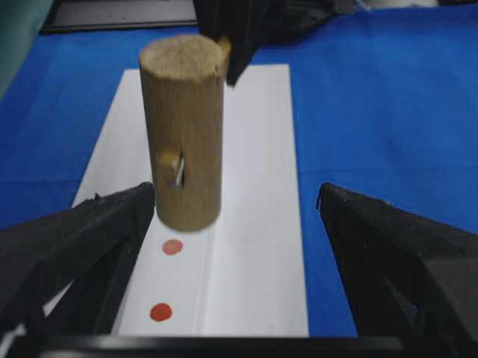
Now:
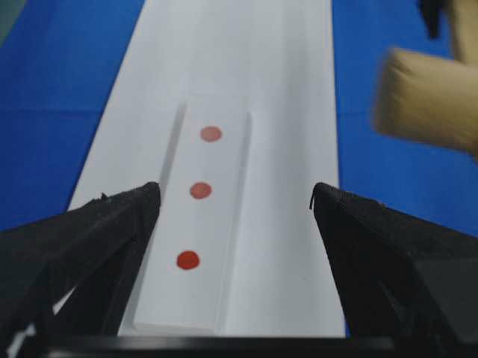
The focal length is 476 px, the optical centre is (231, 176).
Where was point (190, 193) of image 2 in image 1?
[163, 249]
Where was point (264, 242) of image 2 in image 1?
[233, 292]
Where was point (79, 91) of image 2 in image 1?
[59, 161]
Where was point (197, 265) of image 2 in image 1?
[169, 316]
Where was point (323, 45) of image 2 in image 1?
[284, 113]
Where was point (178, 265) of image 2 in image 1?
[151, 317]
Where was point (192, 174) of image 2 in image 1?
[164, 231]
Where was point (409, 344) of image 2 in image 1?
on the gripper
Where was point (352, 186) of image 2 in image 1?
[314, 237]
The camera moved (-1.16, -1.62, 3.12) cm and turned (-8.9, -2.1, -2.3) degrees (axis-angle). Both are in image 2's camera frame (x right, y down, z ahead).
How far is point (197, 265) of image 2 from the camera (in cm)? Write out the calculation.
Same point in image 1: (169, 316)
Lens distortion: small
Corrected for the turn = (169, 316) rotated by (8.9, 2.1, 2.3) degrees = (184, 236)
Shift in y = 236 − 265 = -29 px
Pixels from centre = 236 − 176 = 60 px
Depth = (focal length × move down − pixels from centre × move ahead) / shift = (476 × (-1.62) − 60 × 3.12) / (-29) = (-771.12 − 187.2) / (-29) = -958.32 / (-29) = 33.0 cm
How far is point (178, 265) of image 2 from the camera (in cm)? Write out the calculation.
Same point in image 1: (151, 317)
Lens distortion: small
Corrected for the turn = (151, 317) rotated by (8.9, 2.1, 2.3) degrees = (167, 236)
Shift in y = 236 − 265 = -29 px
Pixels from centre = 236 − 176 = 60 px
Depth = (focal length × move down − pixels from centre × move ahead) / shift = (476 × (-1.62) − 60 × 3.12) / (-29) = (-771.12 − 187.2) / (-29) = -958.32 / (-29) = 33.0 cm
